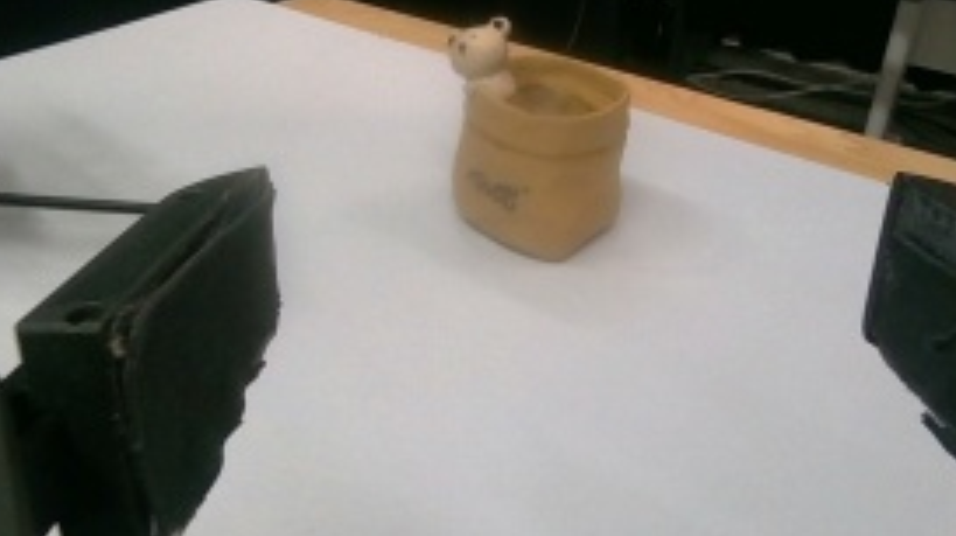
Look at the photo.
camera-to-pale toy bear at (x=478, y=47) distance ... 341 mm
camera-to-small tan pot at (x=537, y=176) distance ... 341 mm
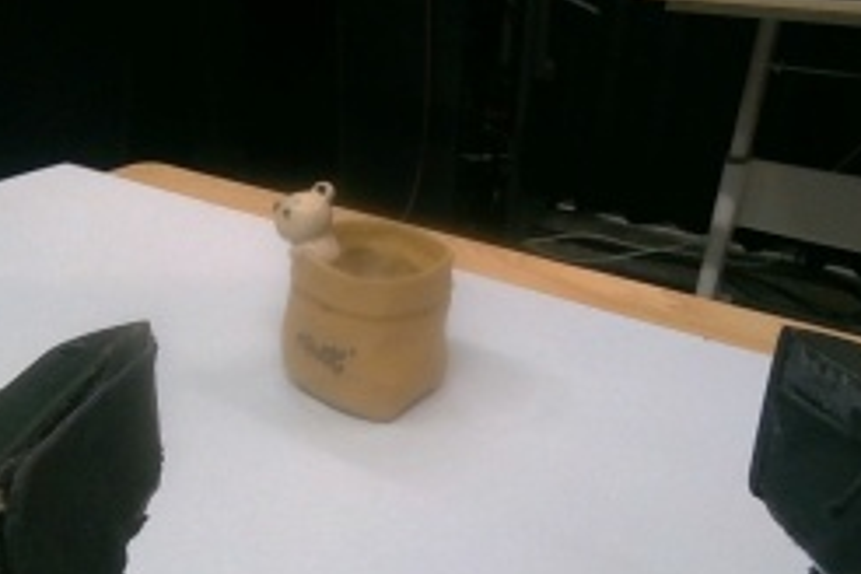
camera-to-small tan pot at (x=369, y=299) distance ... 336 mm
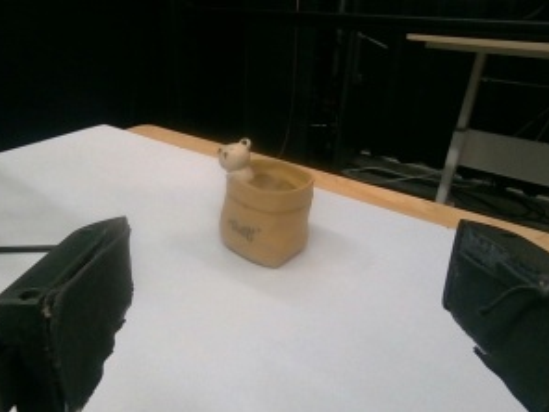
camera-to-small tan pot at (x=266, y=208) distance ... 335 mm
